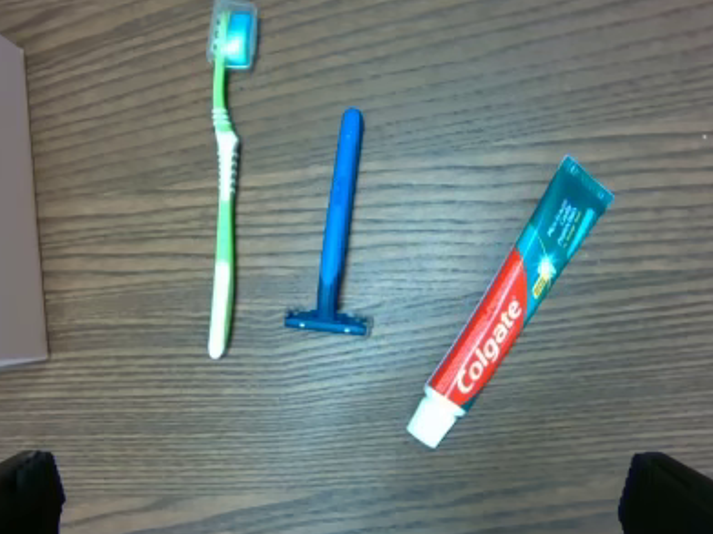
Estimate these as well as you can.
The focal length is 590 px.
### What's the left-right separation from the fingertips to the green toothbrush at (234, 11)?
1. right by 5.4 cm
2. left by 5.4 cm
2

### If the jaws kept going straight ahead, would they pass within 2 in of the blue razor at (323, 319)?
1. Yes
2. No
2

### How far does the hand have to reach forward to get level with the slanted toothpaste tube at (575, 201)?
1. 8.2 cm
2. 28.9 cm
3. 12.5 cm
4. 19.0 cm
4

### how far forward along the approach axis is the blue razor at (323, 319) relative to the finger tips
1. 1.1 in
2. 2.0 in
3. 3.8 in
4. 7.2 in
4

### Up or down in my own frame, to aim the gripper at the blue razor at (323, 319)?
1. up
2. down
2

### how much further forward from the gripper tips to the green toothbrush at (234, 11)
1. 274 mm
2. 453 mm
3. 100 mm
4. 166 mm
1

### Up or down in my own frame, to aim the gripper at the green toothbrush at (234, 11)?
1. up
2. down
1

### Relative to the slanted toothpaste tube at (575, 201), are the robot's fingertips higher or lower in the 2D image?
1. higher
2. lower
2

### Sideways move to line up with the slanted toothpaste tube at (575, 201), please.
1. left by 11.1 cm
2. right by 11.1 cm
2

